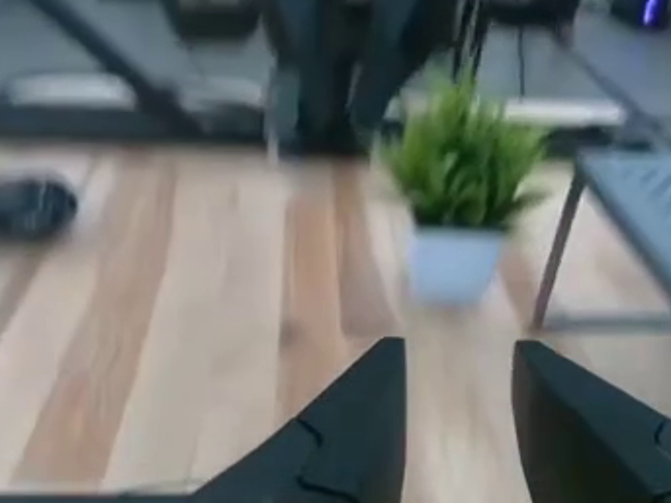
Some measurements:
forward distance from the gripper tips along the approach axis to the white pot at x=452, y=267: 33.5 cm
